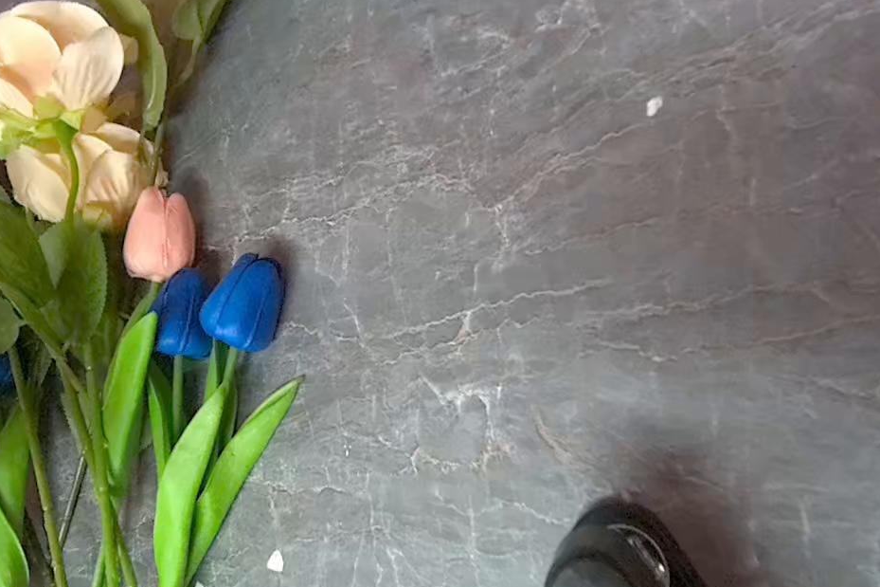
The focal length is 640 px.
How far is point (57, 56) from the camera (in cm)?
32.4
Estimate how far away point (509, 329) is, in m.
0.259
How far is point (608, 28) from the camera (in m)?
0.262
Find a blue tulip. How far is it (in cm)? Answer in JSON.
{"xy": [240, 314], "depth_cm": 29.2}
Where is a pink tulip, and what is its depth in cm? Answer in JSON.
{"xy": [157, 243], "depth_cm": 32.6}
